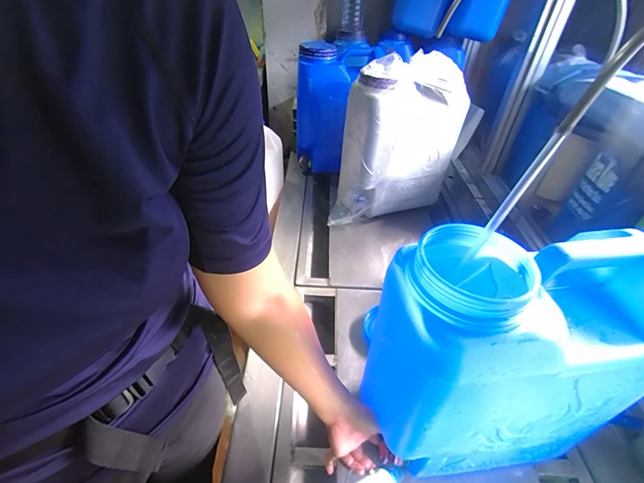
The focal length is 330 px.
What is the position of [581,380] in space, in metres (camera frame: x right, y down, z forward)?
(0.268, 0.143, 0.344)

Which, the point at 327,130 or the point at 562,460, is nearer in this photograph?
the point at 562,460

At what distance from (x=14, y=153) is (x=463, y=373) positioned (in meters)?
0.358

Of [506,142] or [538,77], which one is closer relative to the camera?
[538,77]

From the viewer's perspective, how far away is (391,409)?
44.0 centimetres

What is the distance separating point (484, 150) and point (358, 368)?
3.357 feet

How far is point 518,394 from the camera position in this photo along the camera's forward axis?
34.1cm

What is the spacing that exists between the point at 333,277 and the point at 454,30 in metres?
1.036

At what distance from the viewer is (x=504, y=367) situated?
312 mm

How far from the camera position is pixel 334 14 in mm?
1238

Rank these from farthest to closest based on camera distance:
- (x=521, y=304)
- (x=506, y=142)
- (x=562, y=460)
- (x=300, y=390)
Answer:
1. (x=506, y=142)
2. (x=562, y=460)
3. (x=300, y=390)
4. (x=521, y=304)

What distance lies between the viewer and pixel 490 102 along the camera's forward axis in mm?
1278

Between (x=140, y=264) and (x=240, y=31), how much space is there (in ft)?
0.548

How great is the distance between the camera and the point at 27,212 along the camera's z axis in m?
0.174

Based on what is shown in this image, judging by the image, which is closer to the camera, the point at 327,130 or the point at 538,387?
the point at 538,387

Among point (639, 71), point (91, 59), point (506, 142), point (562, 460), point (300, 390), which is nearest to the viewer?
point (91, 59)

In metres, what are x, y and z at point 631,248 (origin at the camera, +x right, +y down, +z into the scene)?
(0.326, 0.007, 0.352)

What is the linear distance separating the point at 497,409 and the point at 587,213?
0.726m

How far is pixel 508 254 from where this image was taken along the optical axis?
35.8cm

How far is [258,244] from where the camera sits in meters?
0.314

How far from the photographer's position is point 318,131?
3.743 ft

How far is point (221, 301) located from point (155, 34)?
24.1 cm

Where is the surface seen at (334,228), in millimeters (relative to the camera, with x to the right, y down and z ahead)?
(37, -38, 1022)
